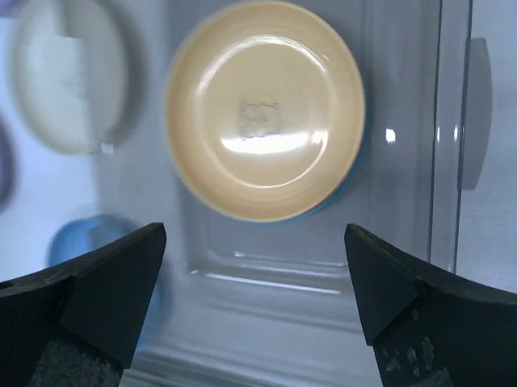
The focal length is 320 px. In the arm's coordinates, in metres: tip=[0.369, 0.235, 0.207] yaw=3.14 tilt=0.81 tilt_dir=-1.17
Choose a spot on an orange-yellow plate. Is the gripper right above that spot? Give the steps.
Orange-yellow plate: at (264, 113)
Where the gripper would land: (322, 192)
Error right in the image ≈ -0.062 m
Error up in the image ≈ 0.073 m
Image right, in the arm's axes = (cos(yaw), sin(yaw)) = (cos(3.14), sin(3.14)) = (-1.000, 0.002)
Image up, in the arm's axes = (-sin(yaw), cos(yaw)) = (-0.002, -1.000)
Move = error right × image right + error up × image up = -0.062 × (-1.000, 0.002) + 0.073 × (-0.002, -1.000) = (0.062, -0.073) m
Target = tip + move = (0.369, 0.235) + (0.062, -0.073) = (0.431, 0.162) m
Length of the move = √(0.062² + (-0.073)²) = 0.096 m
Lined up (within 0.02 m)? 0.096 ≥ 0.02, so no
